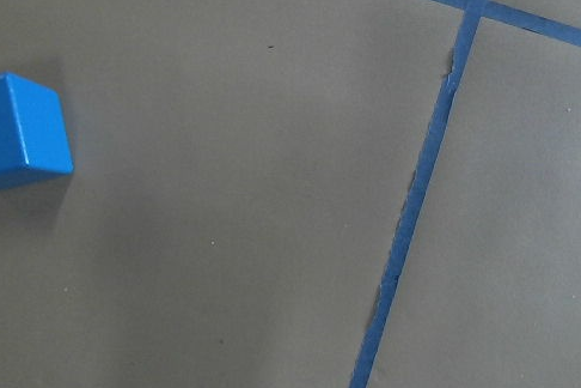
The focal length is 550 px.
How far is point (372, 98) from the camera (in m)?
0.328
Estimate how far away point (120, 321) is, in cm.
32.6
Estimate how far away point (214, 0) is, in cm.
32.5
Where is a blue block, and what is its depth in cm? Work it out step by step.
Location: (12, 129)
Edge pixels: (22, 77), (22, 183)
Size in pixels = 183 - 77 = 106 px
True size: about 5.8 cm
Depth = focal length * true size / size in pixels = 550 * 5.8 / 106 = 30.1 cm
